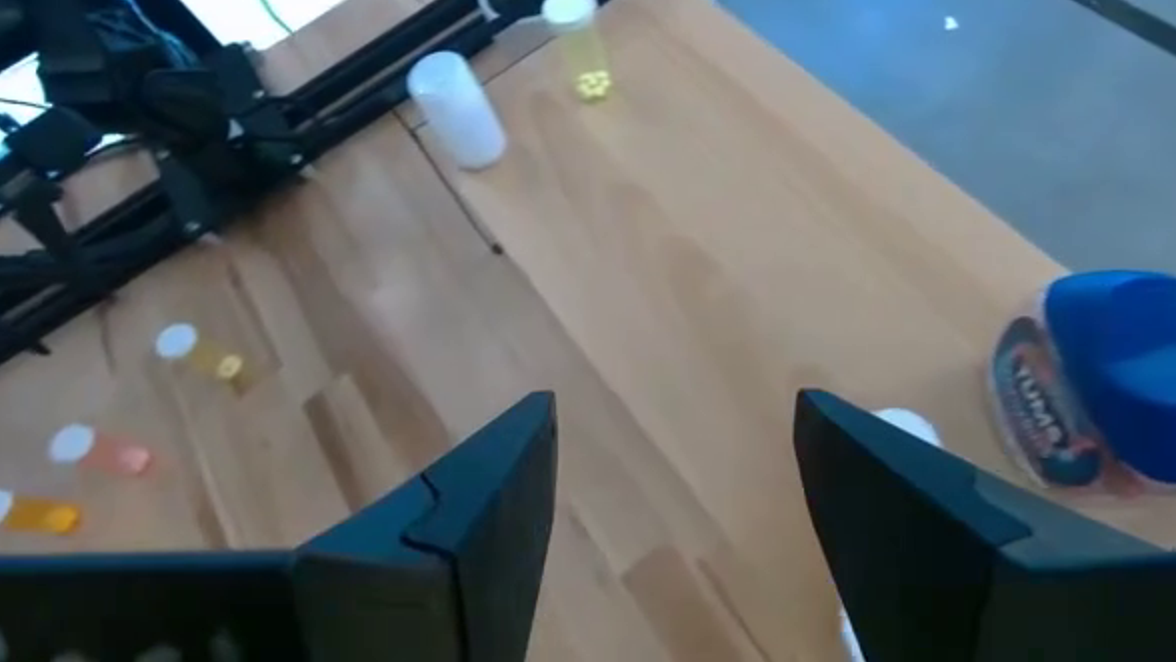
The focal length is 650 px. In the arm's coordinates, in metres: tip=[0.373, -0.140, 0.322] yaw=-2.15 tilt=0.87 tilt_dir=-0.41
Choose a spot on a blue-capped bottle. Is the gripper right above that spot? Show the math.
Blue-capped bottle: pixel (1121, 379)
Going straight down, the gripper lands at: (738, 555)
Offset right in the image ≈ 0.118 m
Offset up in the image ≈ 0.035 m
Image right, in the arm's axes = (cos(yaw), sin(yaw)) = (cos(-2.15), sin(-2.15)) = (-0.547, -0.837)
Image up, in the arm's axes = (-sin(yaw), cos(yaw)) = (0.837, -0.547)
Move = offset right · image right + offset up · image up = 0.118 · (-0.547, -0.837) + 0.035 · (0.837, -0.547) = (-0.035, -0.118) m
New position = tip + move = (0.373, -0.140) + (-0.035, -0.118) = (0.338, -0.258) m
Distance to move = √((-0.035)² + (-0.118)²) = 0.123 m
Lined up (within 0.02 m)? 0.123 ≥ 0.02, so no
